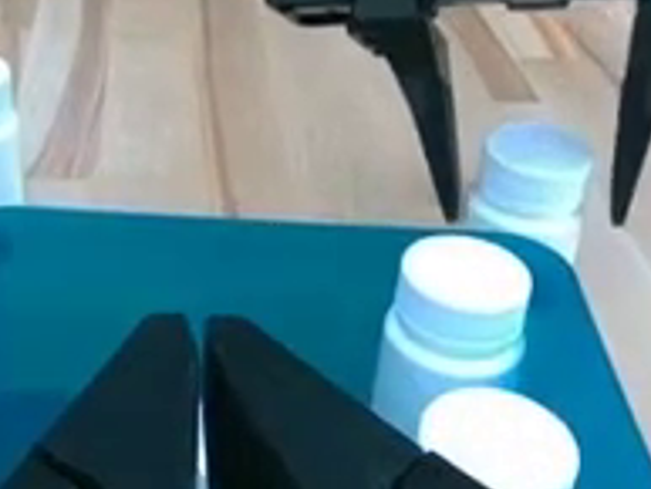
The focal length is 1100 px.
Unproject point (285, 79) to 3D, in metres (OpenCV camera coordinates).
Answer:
(-0.023, -0.087, 0.578)

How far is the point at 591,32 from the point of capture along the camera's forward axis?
26.23 inches

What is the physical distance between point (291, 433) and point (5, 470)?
10.80 inches

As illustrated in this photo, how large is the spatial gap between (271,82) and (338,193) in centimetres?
10.9

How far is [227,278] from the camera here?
339mm

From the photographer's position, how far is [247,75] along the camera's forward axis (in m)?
0.578

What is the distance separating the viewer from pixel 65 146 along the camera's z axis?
49.9 cm

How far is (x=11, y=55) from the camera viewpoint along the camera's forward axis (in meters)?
0.573

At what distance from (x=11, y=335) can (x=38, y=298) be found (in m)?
0.017

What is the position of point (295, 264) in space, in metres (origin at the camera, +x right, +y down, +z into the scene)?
(-0.011, 0.006, 0.336)

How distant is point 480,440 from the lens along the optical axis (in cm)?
26.7

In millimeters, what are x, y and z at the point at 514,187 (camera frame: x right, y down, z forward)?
(60, -20, 384)

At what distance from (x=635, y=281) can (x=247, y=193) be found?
15.8cm

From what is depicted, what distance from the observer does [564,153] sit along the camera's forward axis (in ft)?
1.279

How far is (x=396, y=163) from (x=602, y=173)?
0.092m

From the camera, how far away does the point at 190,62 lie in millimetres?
588

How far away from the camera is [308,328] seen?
0.350 meters
